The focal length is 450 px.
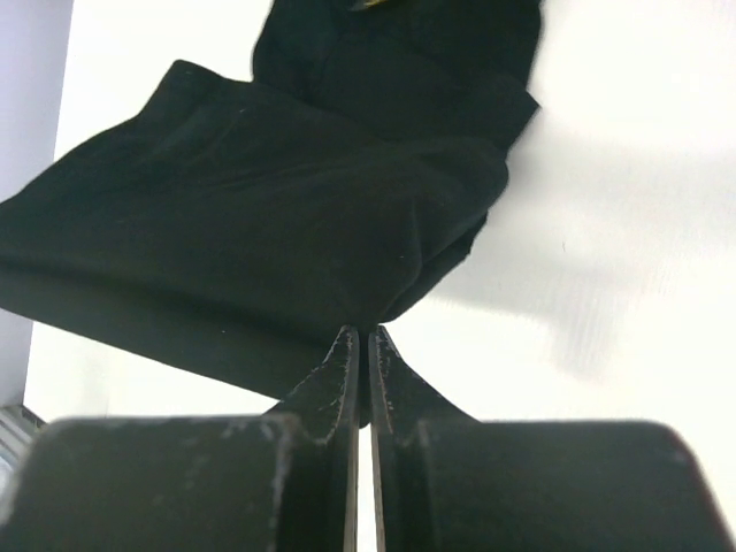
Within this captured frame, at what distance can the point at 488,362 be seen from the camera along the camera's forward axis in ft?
1.099

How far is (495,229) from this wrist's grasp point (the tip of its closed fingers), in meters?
0.214

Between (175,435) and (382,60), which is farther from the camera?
(382,60)

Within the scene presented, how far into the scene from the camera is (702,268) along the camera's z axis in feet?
0.894

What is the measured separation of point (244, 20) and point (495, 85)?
0.938 ft

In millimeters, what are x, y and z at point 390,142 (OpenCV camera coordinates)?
(17, -112, 359)

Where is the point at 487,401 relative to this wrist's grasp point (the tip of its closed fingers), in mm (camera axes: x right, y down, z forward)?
(89, 72, 186)

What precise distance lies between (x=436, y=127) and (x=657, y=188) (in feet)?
0.513

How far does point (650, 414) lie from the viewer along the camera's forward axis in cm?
28.5

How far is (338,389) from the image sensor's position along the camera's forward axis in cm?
9.2

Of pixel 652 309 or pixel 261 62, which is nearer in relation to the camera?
pixel 652 309

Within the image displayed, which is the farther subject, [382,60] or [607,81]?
[382,60]

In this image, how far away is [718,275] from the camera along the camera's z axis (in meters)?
0.269

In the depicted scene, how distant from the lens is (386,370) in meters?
0.102

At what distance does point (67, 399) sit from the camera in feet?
2.031

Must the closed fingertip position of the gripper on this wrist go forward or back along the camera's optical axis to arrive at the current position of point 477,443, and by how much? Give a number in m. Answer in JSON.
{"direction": "back", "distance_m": 0.117}

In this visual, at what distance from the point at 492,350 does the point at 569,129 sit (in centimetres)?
16.5

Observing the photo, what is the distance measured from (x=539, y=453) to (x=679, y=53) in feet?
1.124

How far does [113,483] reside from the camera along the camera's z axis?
0.102ft

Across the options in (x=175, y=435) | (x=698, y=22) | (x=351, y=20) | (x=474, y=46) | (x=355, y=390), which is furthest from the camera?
(x=351, y=20)

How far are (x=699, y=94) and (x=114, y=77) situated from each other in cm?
62.2

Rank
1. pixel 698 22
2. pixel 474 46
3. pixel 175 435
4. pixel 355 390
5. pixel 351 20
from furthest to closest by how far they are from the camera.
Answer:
pixel 351 20 → pixel 474 46 → pixel 698 22 → pixel 355 390 → pixel 175 435

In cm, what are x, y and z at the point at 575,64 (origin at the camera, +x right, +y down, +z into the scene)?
(14.2, -15.0, 30.6)

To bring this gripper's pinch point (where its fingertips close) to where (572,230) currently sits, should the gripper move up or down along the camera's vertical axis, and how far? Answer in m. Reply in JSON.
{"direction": "up", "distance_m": 0.053}

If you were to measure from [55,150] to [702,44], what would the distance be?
2.472ft

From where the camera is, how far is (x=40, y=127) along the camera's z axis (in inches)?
26.62

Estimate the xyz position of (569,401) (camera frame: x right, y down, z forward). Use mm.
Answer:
(138, 83, 308)
